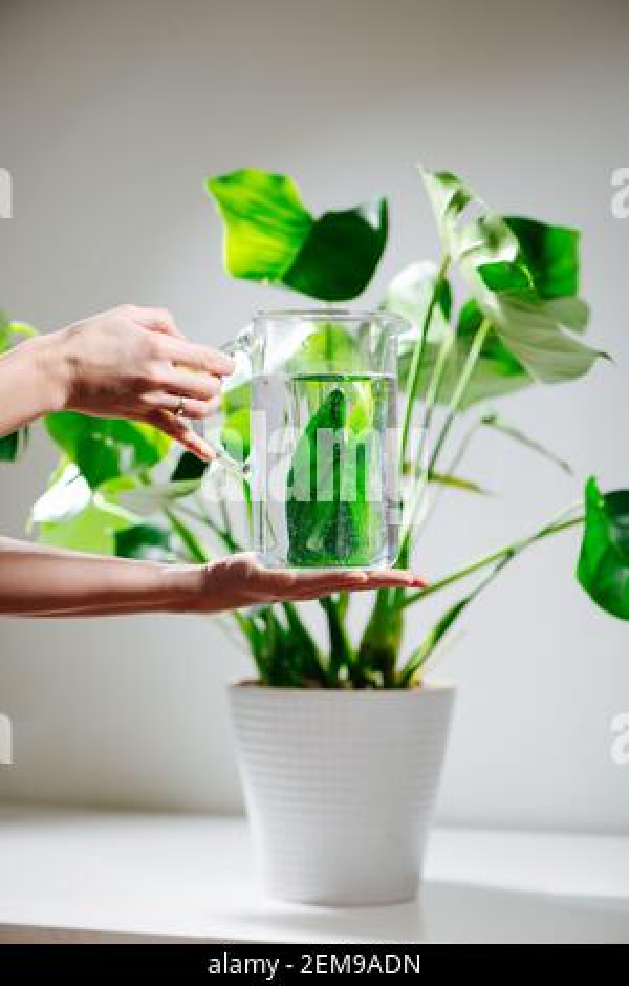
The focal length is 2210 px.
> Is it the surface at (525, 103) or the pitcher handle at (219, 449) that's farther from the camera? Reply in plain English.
Depth comparison of the surface at (525, 103) and the pitcher handle at (219, 449): the farther is the surface at (525, 103).
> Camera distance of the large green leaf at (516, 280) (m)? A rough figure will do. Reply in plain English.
Relative to the camera, the large green leaf at (516, 280) sits at a depth of 1.9 meters.
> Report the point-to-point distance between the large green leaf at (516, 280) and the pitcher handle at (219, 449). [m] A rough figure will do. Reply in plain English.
The 3D distance between the large green leaf at (516, 280) and the pitcher handle at (219, 449) comes to 0.4 meters.
